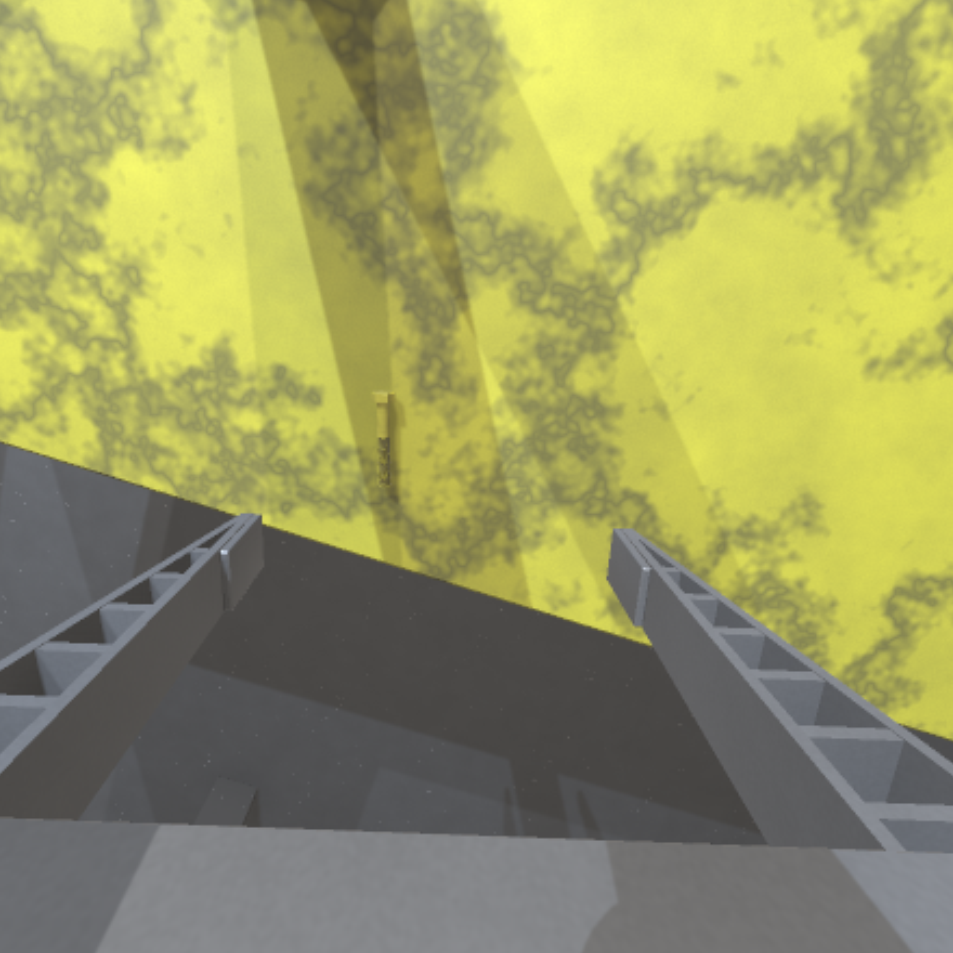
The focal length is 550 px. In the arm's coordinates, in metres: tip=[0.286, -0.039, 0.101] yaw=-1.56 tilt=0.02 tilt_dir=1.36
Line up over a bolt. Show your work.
Bolt: at (382, 434)
Where the gripper would land: (445, 456)
Error right in the picture ≈ -0.028 m
Error up in the picture ≈ 0.010 m
Picture right, in the arm's axes = (cos(yaw), sin(yaw)) = (cos(-1.56), sin(-1.56)) = (0.011, -1.000)
Picture up, in the arm's axes = (-sin(yaw), cos(yaw)) = (1.000, 0.011)
Move = error right × picture right + error up × picture up = -0.028 × (0.011, -1.000) + 0.010 × (1.000, 0.011) = (0.010, 0.028) m
New position = tip + move = (0.286, -0.039) + (0.010, 0.028) = (0.296, -0.011) m
Length of the move = √(0.010² + 0.028²) = 0.030 m
Already lined up (within 0.02 m)? 0.030 ≥ 0.02, so no
